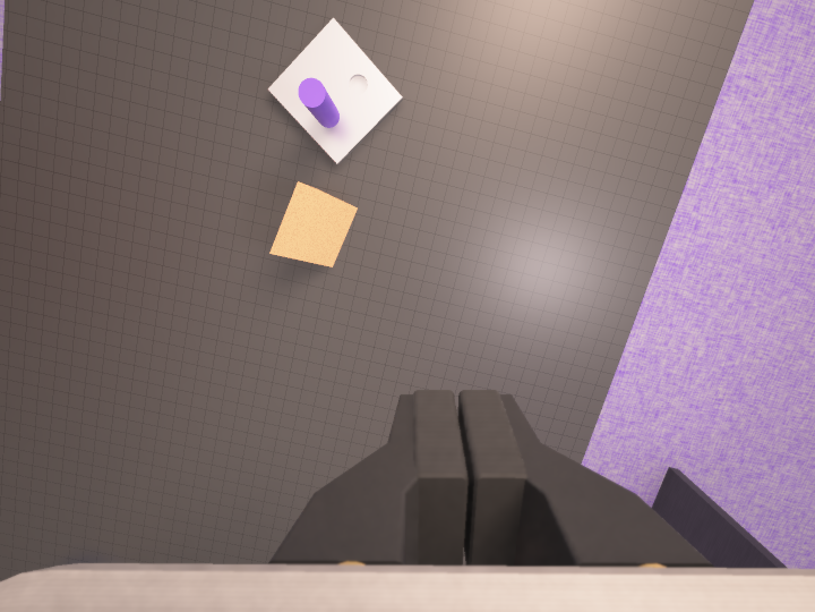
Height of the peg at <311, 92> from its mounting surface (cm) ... 6.0
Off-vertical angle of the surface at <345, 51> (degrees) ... 90
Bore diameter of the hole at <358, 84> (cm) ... 1.5
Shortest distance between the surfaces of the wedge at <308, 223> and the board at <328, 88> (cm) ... 2.5
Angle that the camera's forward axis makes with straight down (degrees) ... 12
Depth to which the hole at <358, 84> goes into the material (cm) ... 0.4
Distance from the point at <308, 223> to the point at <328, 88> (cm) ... 11.1
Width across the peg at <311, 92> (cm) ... 1.8
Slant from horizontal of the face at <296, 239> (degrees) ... 56
